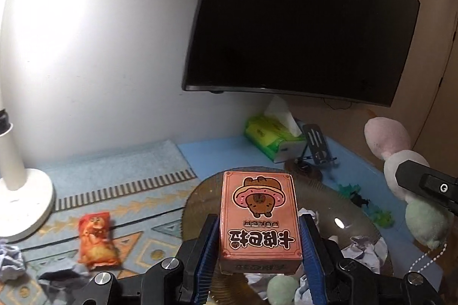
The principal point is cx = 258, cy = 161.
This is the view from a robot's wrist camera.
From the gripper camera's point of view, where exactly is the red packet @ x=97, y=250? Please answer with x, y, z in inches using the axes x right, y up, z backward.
(-7.3, -4.1, -8.2)
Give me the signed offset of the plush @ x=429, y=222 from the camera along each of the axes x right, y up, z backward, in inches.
(4.4, -1.6, -4.6)
